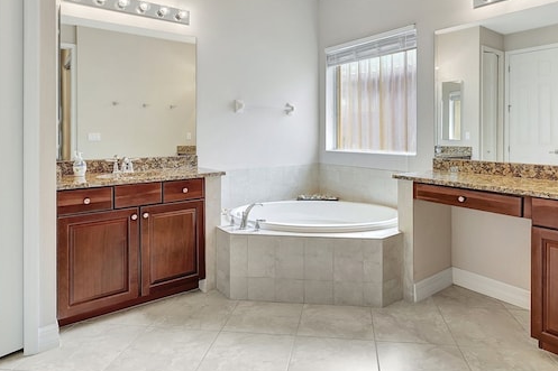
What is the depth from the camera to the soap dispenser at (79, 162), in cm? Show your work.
Opposite edges: (79, 151), (79, 177)
Real size parallel to the image plane ≈ 17.6 cm
Apparent size = 177 - 151 = 26 px
Focal length ≈ 400 px
Depth = focal length · real size / apparent size = 400 · 17.6 / 26 = 270.8 cm
